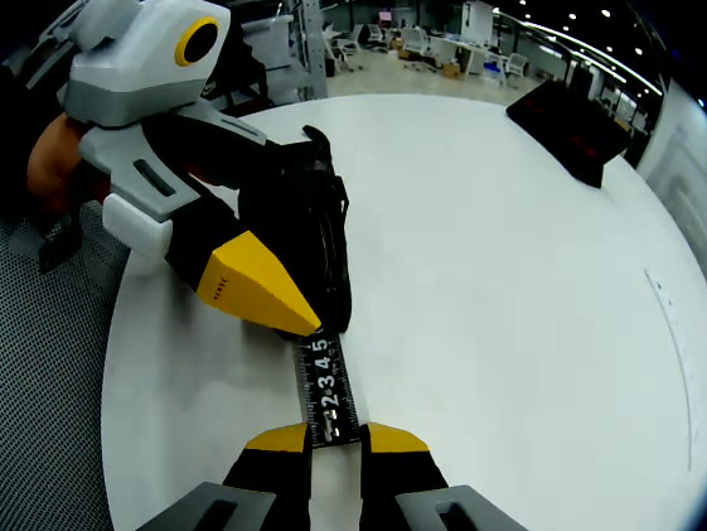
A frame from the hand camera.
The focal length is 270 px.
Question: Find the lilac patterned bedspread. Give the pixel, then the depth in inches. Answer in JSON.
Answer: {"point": null, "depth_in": null}

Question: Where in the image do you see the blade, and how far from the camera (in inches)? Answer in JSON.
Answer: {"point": [323, 384], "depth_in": 4.4}

